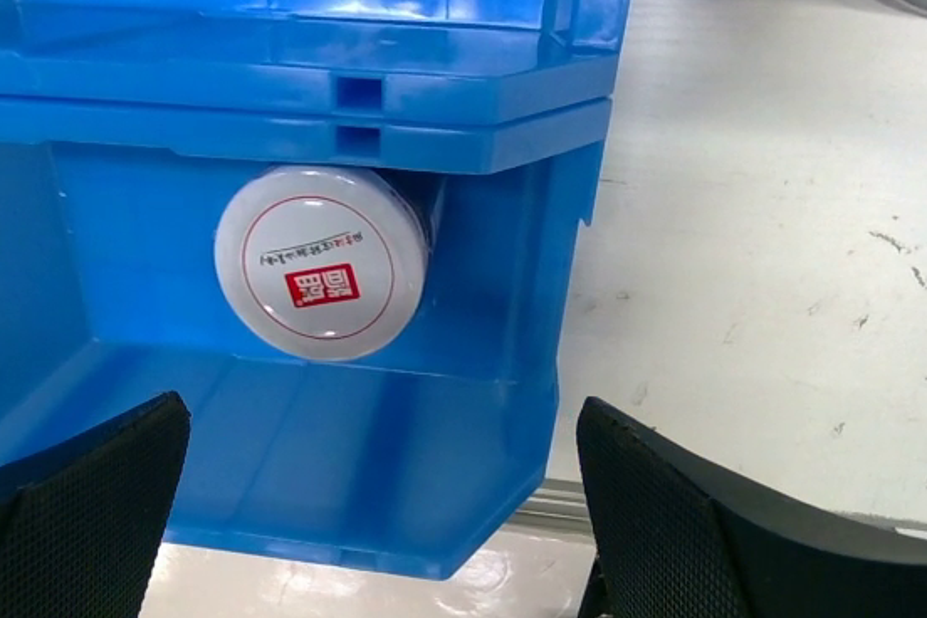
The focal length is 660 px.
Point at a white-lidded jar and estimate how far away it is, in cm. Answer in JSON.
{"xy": [319, 246], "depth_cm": 18.5}
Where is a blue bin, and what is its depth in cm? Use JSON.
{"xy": [81, 86], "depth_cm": 15.9}
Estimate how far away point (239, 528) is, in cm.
23.0
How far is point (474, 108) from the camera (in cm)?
15.1
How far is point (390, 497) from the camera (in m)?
0.247
